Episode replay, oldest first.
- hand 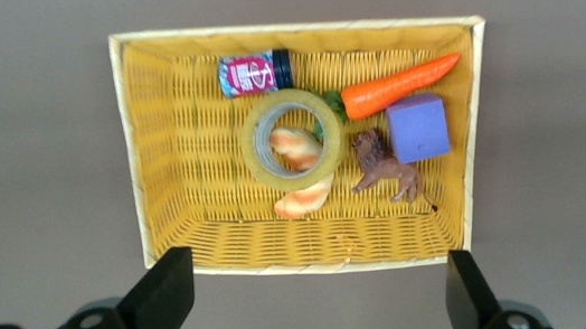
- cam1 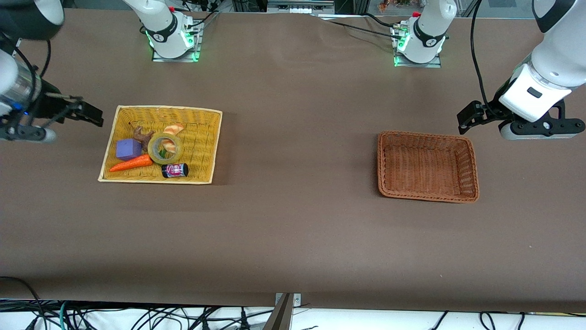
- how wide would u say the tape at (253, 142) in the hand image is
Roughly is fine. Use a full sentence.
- The tape at (253, 142) in the hand image has a width of 11 cm.
